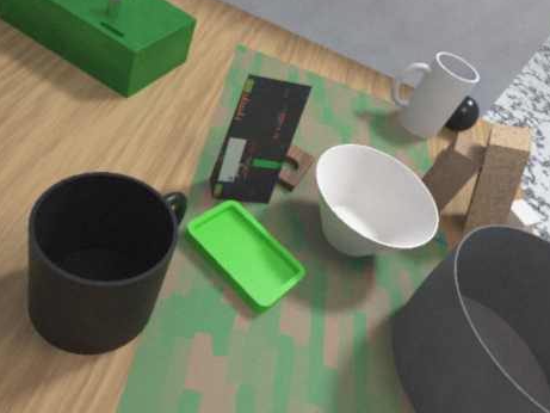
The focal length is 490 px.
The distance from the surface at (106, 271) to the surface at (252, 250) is 5in.
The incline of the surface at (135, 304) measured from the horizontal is 90 degrees.
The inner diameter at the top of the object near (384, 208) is 5in.
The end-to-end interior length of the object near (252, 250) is 4in.
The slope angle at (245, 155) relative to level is 79 degrees.
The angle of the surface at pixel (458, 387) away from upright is 2 degrees.
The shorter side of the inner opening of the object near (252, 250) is 2in.
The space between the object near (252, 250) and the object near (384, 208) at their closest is 2in.
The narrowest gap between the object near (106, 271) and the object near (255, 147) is 3in.
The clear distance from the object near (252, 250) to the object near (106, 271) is 1in.
